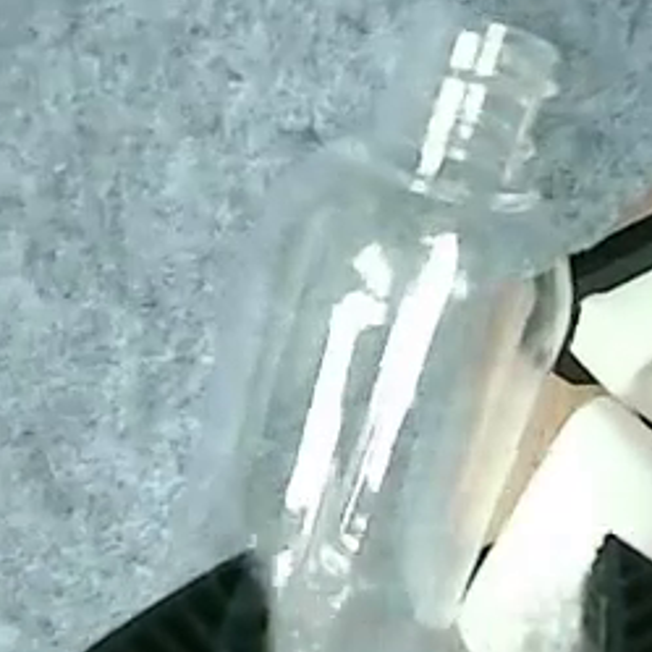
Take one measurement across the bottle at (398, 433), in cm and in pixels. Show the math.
Actual span ≈ 4.4 cm
Edge pixels: (239, 398), (513, 459)
Span in the image = sqrt((513 - 239)^2 + (459 - 398)^2) = 281 px
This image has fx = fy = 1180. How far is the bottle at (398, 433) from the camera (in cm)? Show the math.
Depth = focal length * actual span / span in the image = 1180 * 4.4 / 281 = 18.5 cm
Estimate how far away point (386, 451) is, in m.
0.18
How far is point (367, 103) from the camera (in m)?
0.15
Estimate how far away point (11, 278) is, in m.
0.15
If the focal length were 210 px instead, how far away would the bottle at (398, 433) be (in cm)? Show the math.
Depth = focal length * actual span / span in the image = 210 * 4.4 / 281 = 3.3 cm
